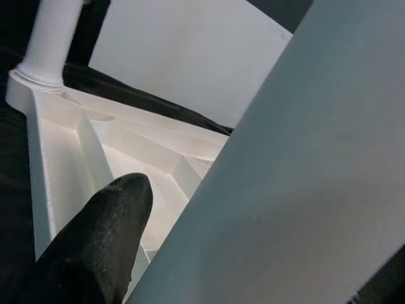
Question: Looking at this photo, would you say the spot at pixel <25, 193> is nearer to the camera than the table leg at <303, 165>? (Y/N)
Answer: N.

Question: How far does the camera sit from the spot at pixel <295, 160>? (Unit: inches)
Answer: 2.4in.

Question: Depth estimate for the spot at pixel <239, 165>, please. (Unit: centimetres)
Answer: 7.0cm.

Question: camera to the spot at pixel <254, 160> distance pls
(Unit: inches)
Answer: 2.7in.

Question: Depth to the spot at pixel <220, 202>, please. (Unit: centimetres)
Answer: 7.0cm.

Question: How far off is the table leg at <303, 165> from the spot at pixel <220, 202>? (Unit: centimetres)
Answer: 2.3cm.

